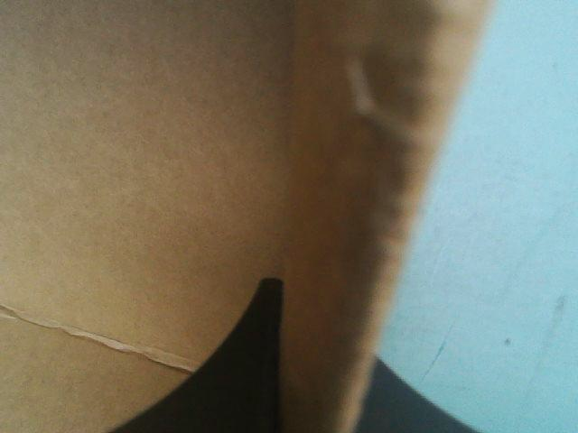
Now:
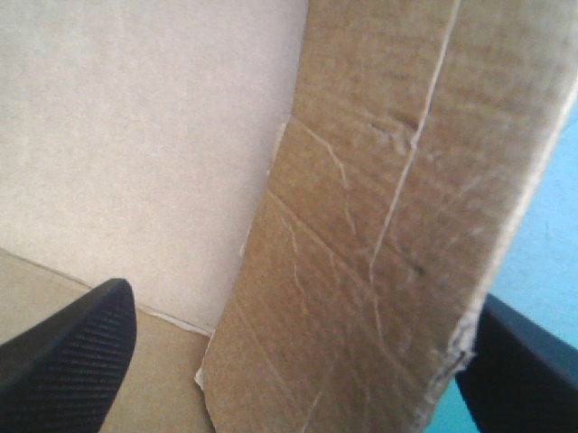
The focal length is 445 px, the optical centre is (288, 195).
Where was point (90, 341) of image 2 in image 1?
on the gripper
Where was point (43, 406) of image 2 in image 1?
on the gripper
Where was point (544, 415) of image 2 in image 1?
on the gripper
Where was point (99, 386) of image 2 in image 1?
on the gripper
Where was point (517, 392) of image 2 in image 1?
on the gripper
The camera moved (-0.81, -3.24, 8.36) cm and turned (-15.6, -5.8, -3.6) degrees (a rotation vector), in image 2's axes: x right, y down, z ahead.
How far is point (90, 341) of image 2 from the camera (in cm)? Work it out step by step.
Match in image 1: it moves with the camera, so can't triangulate
Depth by eye ≈ 9.8 cm
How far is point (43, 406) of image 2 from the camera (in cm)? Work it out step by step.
Match in image 1: it moves with the camera, so can't triangulate
Depth by eye ≈ 8.0 cm
